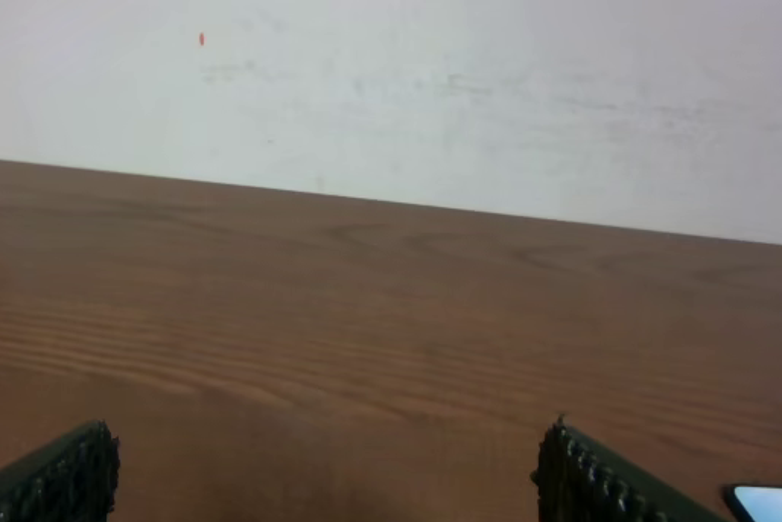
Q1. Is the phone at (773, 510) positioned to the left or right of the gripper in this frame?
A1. right

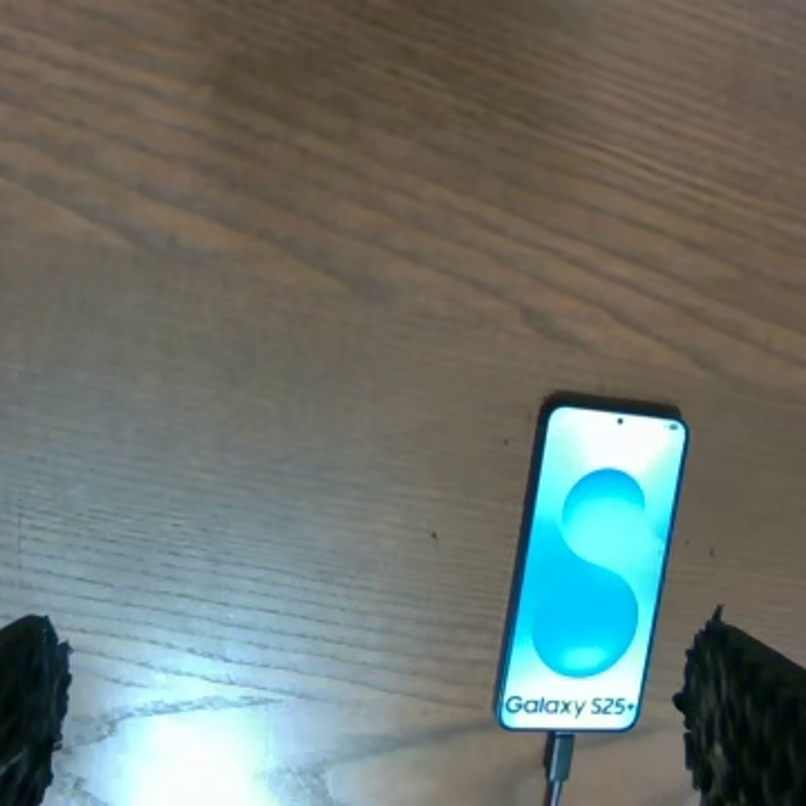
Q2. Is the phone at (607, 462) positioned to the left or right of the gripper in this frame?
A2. right

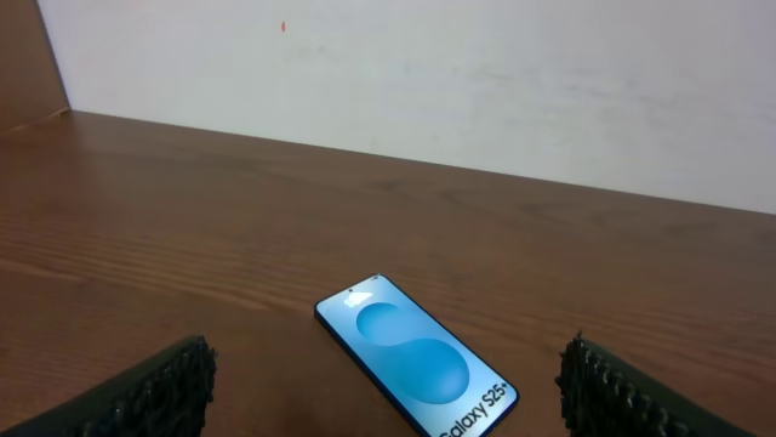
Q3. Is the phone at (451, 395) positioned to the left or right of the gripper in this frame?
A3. right

